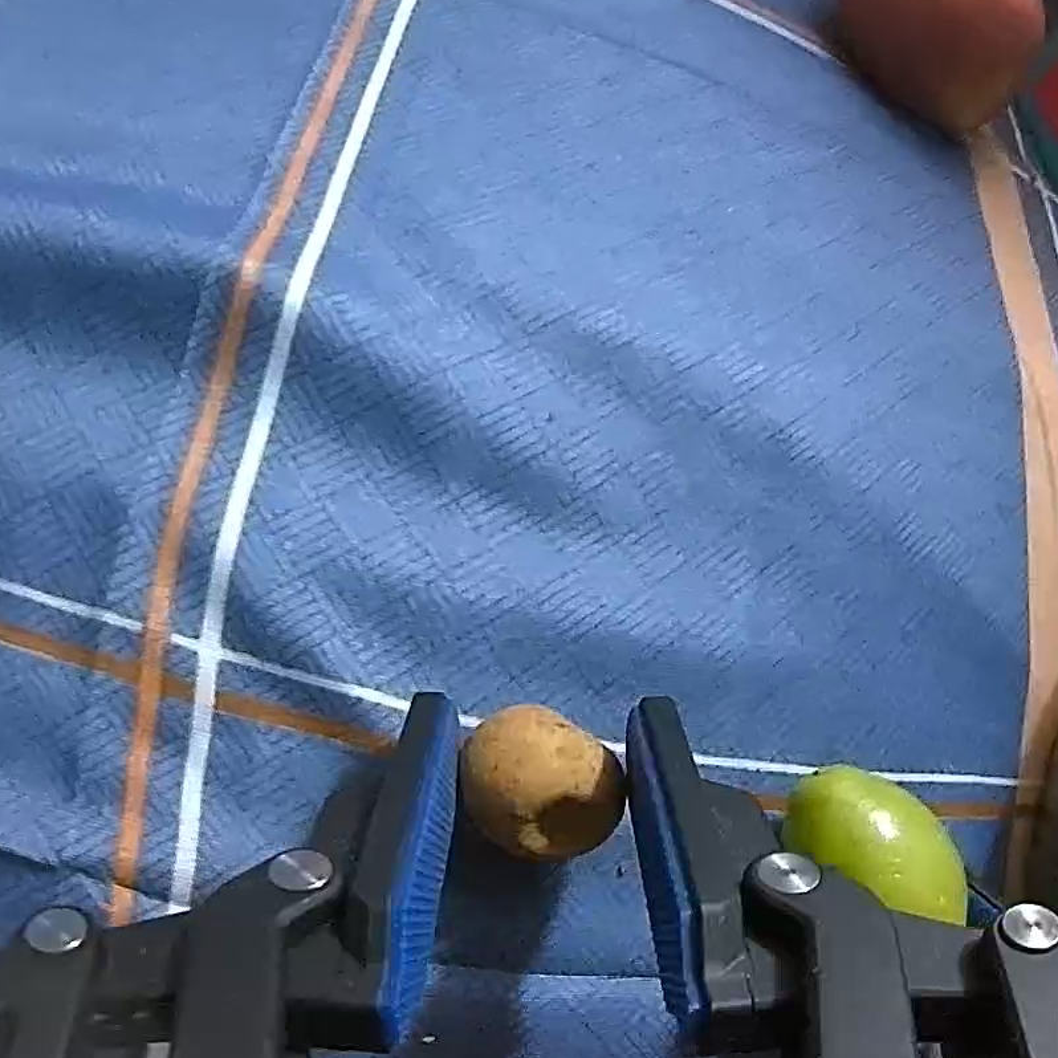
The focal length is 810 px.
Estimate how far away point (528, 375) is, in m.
0.154
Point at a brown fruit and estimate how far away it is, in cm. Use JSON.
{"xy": [540, 780], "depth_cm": 11.0}
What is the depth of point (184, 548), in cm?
12.6
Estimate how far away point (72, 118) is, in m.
0.139
